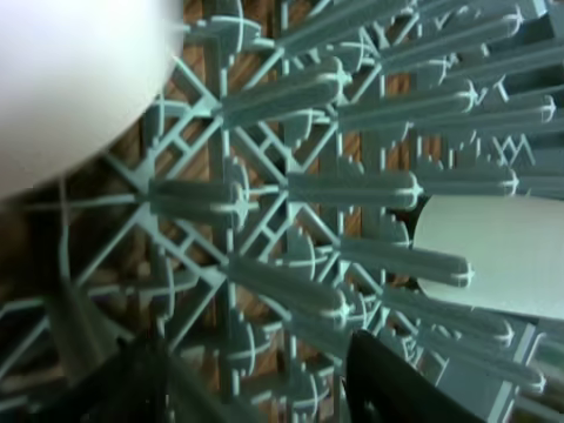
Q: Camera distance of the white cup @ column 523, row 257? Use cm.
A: approx. 19.7 cm
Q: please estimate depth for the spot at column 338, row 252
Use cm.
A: approx. 21.9 cm
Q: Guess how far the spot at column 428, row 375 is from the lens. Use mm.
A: approx. 296 mm
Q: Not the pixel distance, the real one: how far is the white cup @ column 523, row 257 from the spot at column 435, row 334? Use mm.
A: approx. 93 mm
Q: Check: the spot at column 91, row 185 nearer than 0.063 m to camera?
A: no
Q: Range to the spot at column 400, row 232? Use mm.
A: approx. 231 mm
